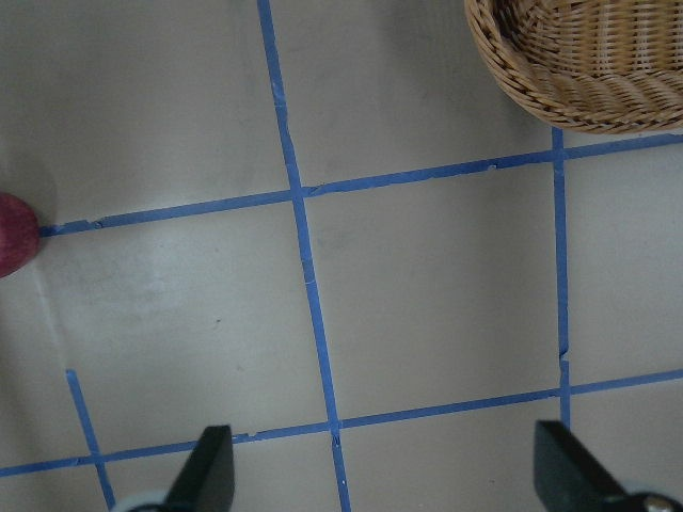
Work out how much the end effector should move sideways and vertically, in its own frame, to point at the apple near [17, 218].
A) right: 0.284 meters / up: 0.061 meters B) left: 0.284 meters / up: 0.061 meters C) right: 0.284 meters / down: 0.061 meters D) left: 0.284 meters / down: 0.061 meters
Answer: B)
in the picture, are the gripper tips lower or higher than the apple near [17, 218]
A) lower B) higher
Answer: A)
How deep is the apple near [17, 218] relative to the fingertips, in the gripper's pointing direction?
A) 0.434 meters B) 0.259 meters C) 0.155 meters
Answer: B)
